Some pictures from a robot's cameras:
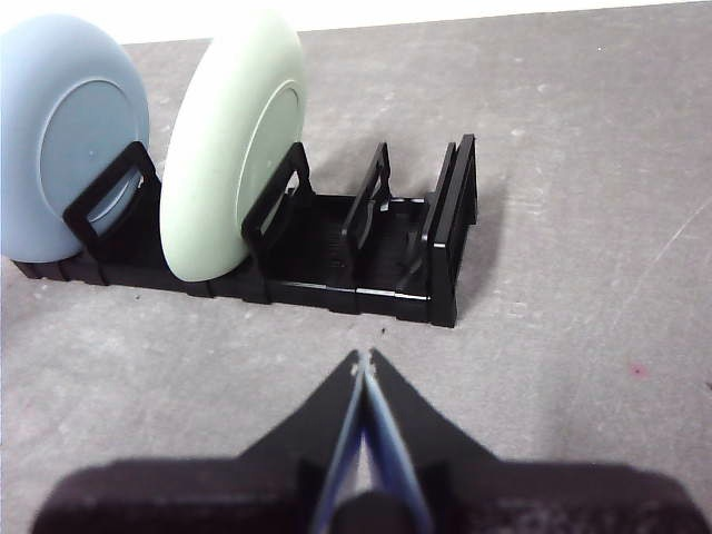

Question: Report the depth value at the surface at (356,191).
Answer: 474 millimeters

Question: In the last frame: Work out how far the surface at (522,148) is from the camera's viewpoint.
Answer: 468 millimeters

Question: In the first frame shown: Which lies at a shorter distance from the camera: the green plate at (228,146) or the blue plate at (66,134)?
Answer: the green plate

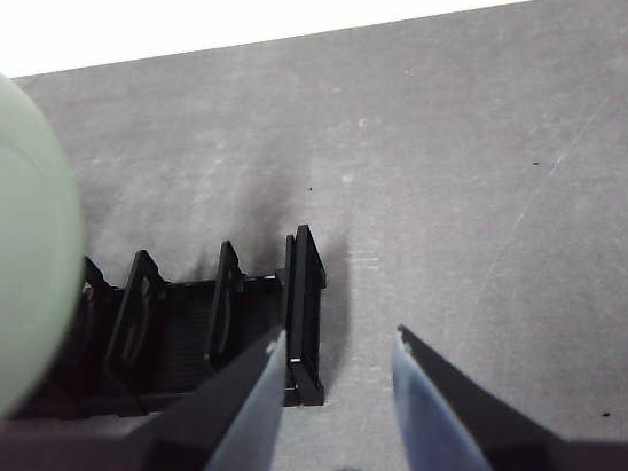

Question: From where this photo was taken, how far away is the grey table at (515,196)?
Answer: 479 millimeters

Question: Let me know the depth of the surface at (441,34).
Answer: 657 millimeters

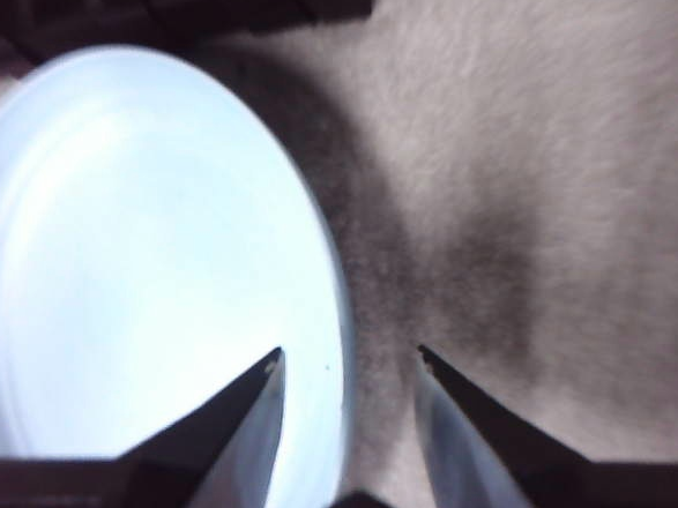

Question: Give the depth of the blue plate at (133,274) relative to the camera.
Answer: 200 millimeters

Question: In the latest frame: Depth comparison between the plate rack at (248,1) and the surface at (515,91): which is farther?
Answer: the plate rack at (248,1)

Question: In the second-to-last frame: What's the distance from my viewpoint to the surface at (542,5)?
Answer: 653 millimeters

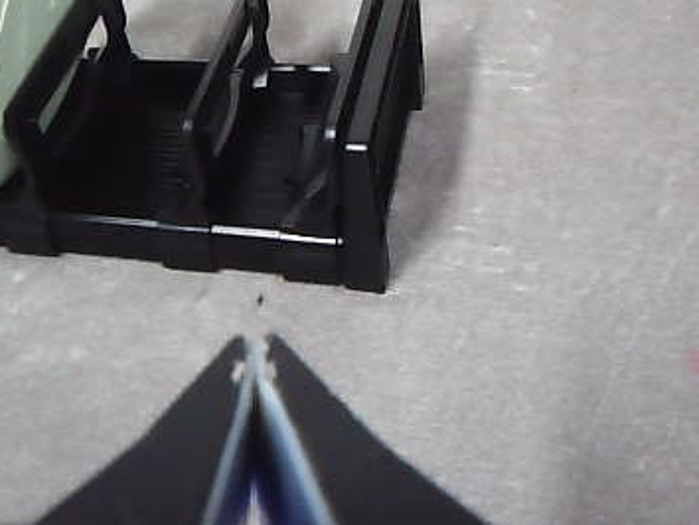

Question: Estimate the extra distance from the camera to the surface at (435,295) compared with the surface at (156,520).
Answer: 268 millimeters

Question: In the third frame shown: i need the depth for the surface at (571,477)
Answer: 58 millimeters

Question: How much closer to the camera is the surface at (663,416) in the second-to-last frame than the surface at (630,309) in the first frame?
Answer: 208 millimeters

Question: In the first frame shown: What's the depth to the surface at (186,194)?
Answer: 286 millimeters

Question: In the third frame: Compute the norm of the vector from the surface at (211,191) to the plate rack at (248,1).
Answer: 61 millimeters

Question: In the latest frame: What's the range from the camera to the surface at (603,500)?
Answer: 294 millimeters

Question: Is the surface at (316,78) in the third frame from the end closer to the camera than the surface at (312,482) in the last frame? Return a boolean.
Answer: false

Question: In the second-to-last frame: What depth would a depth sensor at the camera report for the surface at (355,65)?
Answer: 162 millimeters

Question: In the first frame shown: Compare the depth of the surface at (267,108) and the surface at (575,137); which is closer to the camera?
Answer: the surface at (267,108)

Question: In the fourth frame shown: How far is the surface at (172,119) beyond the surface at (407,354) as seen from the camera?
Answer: 83 millimeters

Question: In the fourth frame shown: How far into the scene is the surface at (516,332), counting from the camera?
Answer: 335 millimeters

